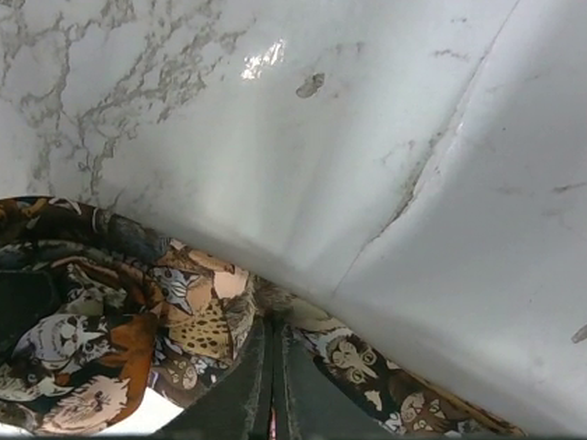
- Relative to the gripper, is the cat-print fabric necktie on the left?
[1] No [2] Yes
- 2
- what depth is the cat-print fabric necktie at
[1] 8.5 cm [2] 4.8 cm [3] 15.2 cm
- 3
